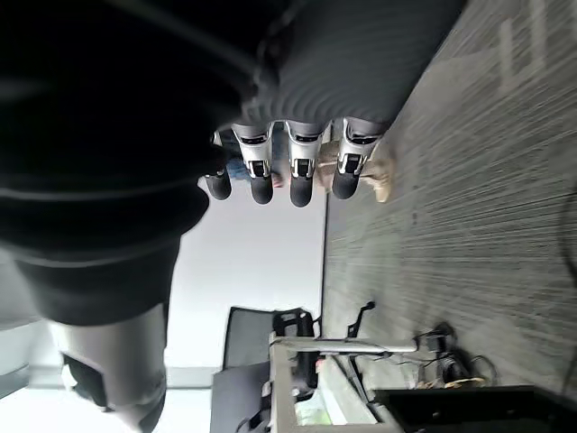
The camera sees pixel <259, 80> at a depth of 6.9cm.
The distance from the camera to pixel <360, 44> is 7.0cm.
From the lens, pixel <129, 306> is about 7.3cm away.
Straight-line distance, pixel <360, 44> to pixel <259, 80>: 2.6cm.
